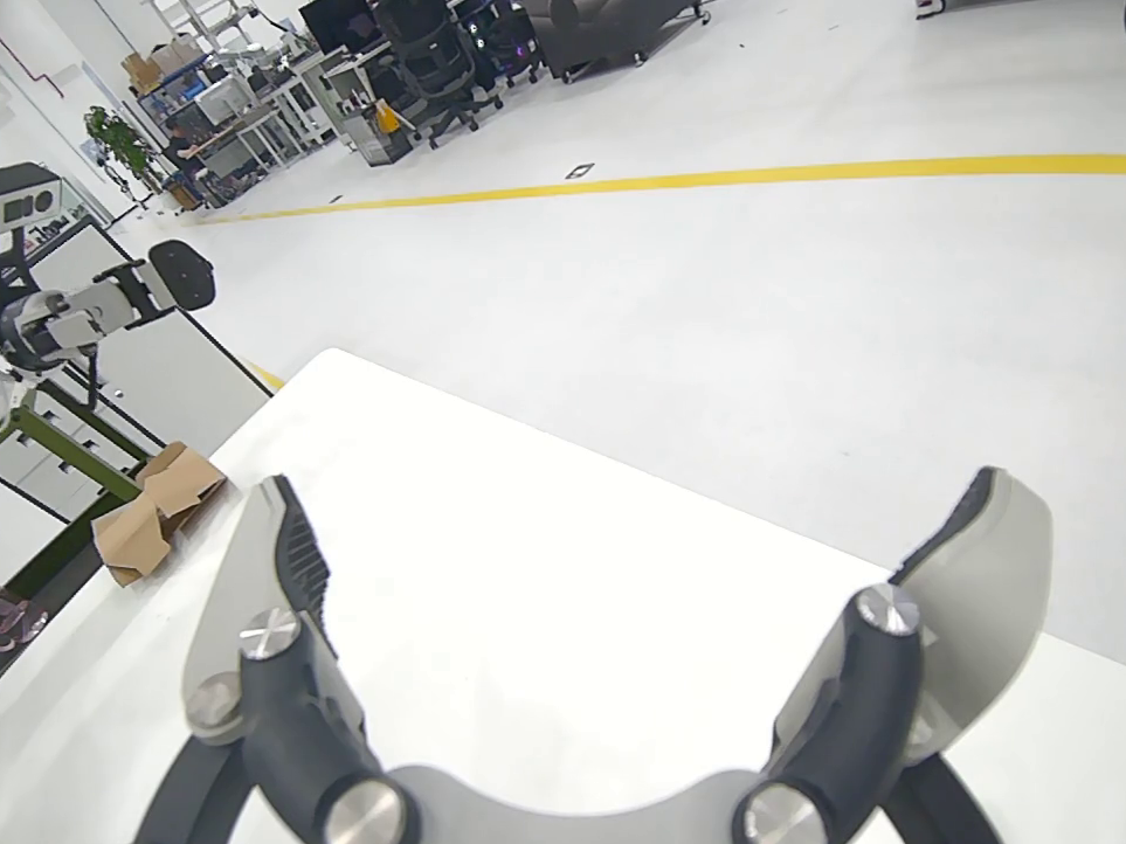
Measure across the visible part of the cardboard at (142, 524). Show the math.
Physical span ≈ 14.5 cm
Edge pixels: (106, 565), (204, 458)
Span in pixels = √((204 − 106)² + (565 − 458)²) = 145 px
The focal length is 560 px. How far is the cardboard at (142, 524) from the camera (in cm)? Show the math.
Distance from the camera = focal length × physical span ÷ span in pixels = 560 × 14.5 ÷ 145 = 56.0 cm
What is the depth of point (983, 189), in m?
1.385
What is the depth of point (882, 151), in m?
1.632
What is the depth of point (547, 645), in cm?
34.8
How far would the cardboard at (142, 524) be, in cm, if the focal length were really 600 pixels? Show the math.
Distance from the camera = focal length × physical span ÷ span in pixels = 600 × 14.5 ÷ 145 = 60.0 cm
